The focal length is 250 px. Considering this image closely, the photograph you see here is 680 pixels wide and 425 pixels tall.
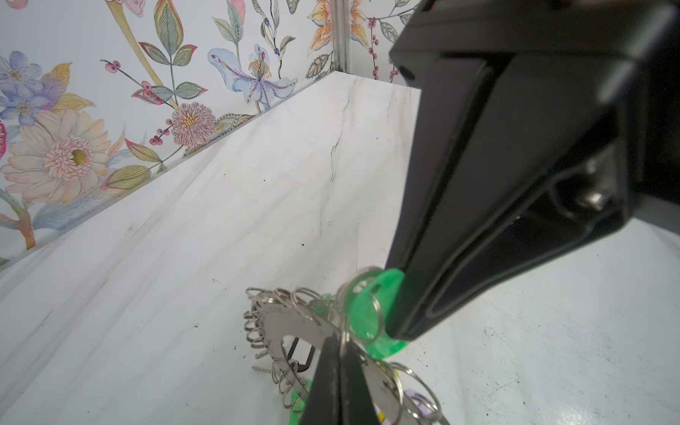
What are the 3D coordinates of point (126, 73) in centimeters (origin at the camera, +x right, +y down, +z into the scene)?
(-33.4, -20.3, 39.2)

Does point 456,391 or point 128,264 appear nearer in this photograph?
point 456,391

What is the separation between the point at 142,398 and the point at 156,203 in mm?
267

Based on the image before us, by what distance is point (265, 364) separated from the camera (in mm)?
244

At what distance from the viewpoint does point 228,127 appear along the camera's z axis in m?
0.564

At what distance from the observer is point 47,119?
13.55 inches

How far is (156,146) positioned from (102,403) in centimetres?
38.0

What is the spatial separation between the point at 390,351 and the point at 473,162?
6.5 centimetres

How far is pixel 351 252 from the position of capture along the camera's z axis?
319mm

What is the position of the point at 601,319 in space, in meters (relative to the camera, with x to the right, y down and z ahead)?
(0.255, 0.097, 0.251)

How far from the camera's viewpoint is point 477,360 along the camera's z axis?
9.26 inches

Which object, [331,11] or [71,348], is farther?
[331,11]

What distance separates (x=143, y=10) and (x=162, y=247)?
0.338 m

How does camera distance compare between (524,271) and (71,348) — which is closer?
(524,271)

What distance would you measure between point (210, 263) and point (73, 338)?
14.6 centimetres

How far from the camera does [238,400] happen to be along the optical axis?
0.745 feet

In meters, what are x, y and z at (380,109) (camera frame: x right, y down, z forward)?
(0.087, -0.210, 0.551)

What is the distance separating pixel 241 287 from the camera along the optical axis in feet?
0.976

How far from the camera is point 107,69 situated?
0.373m

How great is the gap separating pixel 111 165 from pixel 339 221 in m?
0.397

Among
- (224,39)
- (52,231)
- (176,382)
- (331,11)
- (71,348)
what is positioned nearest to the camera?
(176,382)

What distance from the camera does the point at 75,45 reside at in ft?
1.111

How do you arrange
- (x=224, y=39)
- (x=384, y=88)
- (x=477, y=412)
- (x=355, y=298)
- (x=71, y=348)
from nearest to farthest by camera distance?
(x=355, y=298) < (x=477, y=412) < (x=71, y=348) < (x=224, y=39) < (x=384, y=88)
